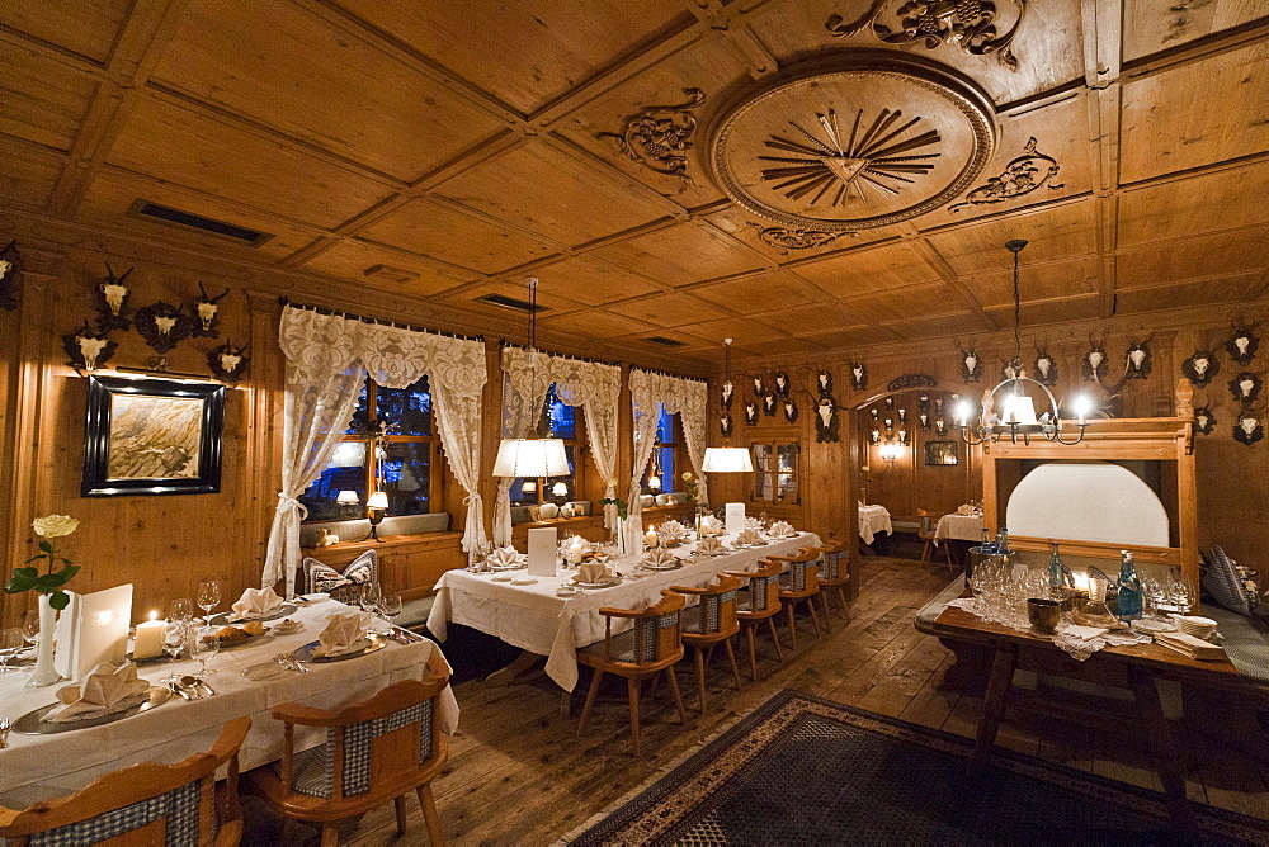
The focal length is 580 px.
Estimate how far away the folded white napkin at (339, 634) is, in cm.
236.9
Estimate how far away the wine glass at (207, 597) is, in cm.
252.9
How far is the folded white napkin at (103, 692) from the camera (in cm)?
183.9
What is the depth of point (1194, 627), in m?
2.88
